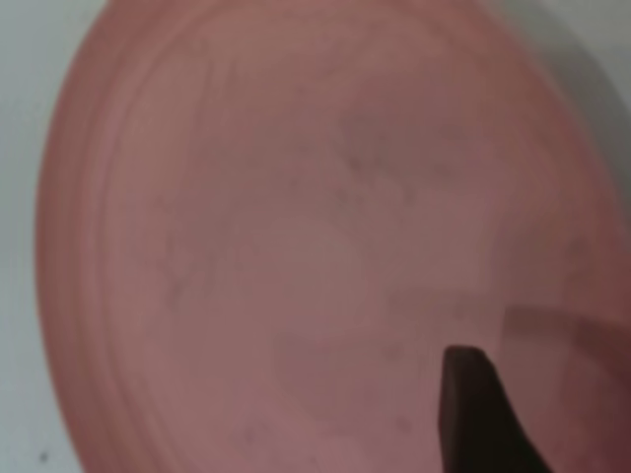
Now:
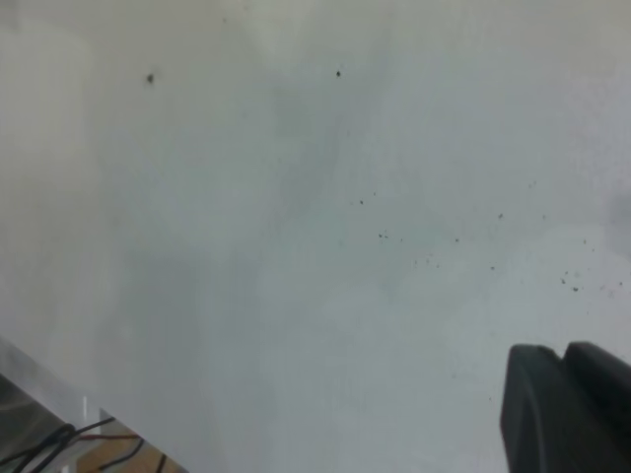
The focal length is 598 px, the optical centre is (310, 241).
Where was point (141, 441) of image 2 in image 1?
out of view
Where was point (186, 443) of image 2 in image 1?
out of view
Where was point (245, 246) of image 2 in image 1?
out of view
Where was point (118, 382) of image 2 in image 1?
out of view
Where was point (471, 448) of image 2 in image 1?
out of view
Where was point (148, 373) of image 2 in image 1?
out of view
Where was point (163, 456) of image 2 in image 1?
out of view
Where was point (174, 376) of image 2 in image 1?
out of view
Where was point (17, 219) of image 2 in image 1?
out of view
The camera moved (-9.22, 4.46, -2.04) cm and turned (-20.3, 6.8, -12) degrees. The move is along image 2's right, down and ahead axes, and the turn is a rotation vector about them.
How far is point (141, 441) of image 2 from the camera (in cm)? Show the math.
Same point in image 1: out of view, so can't triangulate
Depth ≈ 41.1 cm
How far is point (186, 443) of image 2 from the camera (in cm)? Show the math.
Same point in image 1: out of view, so can't triangulate
Depth ≈ 37.3 cm
